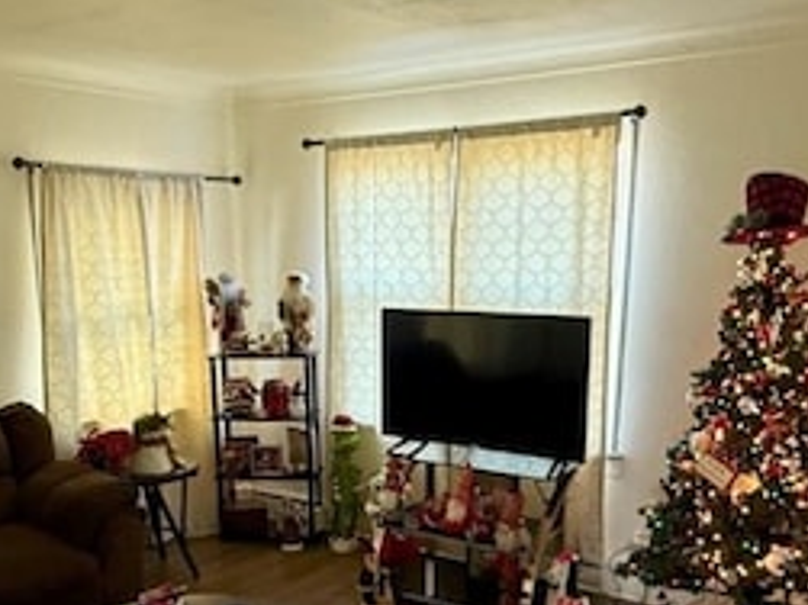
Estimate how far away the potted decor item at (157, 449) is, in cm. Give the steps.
Edge pixels: (157, 411), (157, 479)
Physical size ≈ 34.0 cm
Apparent size = 479 - 411 = 68 px
Focal length ≈ 860 px
Depth = focal length * physical size / apparent size = 860 * 34.0 / 68 = 430.0 cm
